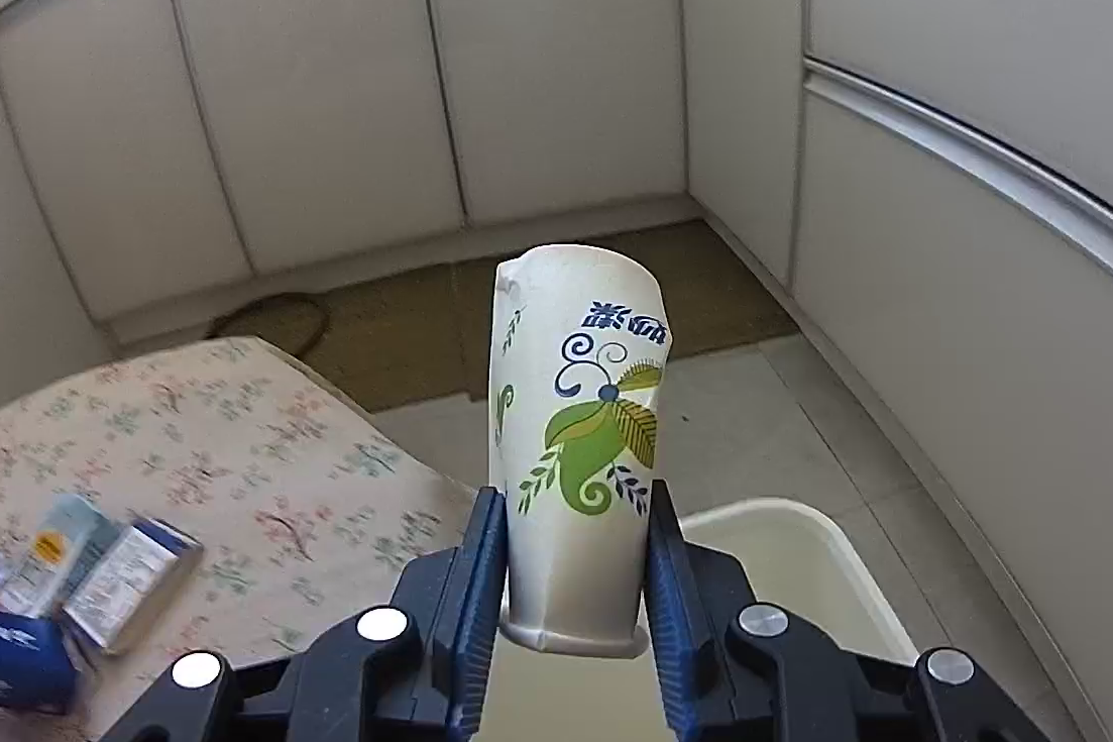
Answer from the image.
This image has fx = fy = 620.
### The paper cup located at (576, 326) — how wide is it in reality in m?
0.030

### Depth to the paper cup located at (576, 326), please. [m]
0.115

